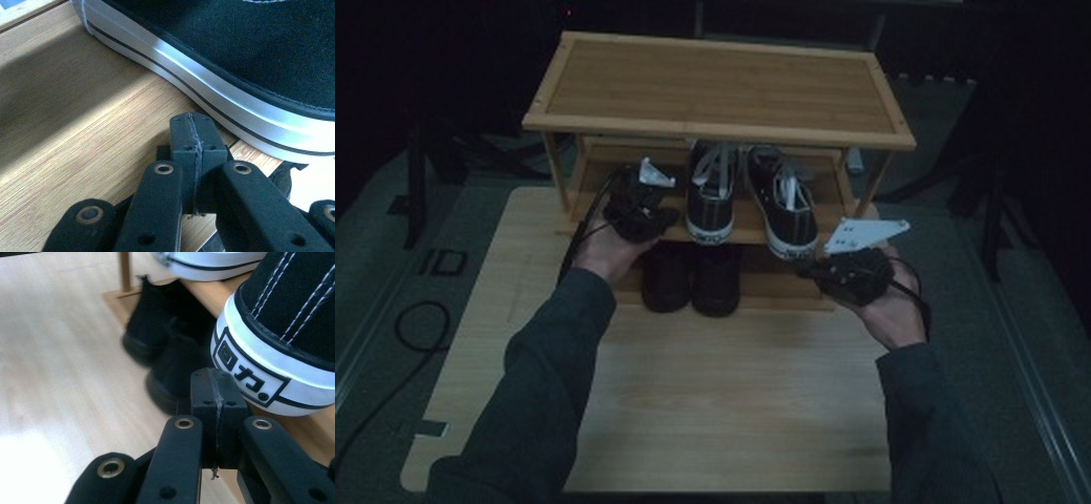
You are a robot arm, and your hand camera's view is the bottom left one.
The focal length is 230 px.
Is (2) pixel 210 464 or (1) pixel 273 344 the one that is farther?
(1) pixel 273 344

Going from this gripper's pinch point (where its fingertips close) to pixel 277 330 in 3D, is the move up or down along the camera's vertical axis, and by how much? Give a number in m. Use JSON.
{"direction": "up", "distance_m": 0.033}

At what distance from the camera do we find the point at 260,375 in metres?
0.12

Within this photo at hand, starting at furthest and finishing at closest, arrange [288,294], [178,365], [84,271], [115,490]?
[84,271], [178,365], [288,294], [115,490]

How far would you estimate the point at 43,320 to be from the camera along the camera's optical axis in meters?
0.40

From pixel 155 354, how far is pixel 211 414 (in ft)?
0.81

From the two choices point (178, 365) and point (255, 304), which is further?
point (178, 365)

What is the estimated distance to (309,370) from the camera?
106 mm

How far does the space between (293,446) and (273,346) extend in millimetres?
65

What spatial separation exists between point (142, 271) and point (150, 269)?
19 mm

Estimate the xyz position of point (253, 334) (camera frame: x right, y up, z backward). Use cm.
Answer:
(4.6, 2.3, -11.7)

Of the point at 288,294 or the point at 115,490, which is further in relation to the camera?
the point at 288,294

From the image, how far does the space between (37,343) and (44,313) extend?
6.8 cm

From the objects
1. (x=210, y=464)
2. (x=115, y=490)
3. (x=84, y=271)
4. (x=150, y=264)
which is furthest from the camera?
(x=150, y=264)

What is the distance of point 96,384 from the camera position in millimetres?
336

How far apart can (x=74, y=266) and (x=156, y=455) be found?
536mm

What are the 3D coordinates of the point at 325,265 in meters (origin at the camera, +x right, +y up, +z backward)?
(0.068, 0.049, -0.092)

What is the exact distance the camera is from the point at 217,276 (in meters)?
0.17

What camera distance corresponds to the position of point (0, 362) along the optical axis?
0.34 m

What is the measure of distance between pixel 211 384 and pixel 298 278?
6.5 centimetres

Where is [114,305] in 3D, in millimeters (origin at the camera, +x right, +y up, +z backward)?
(-94, 130, -419)

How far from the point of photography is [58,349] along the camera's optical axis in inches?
14.38

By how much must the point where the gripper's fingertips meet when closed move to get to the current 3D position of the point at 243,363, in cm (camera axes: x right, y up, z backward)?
(2.2, 1.6, -0.7)

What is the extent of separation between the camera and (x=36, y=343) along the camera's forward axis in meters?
0.37

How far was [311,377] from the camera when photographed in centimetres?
10.7

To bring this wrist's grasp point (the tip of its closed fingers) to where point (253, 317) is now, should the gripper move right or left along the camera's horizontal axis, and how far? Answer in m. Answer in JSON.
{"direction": "right", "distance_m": 0.029}

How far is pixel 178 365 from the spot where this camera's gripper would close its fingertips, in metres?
0.14
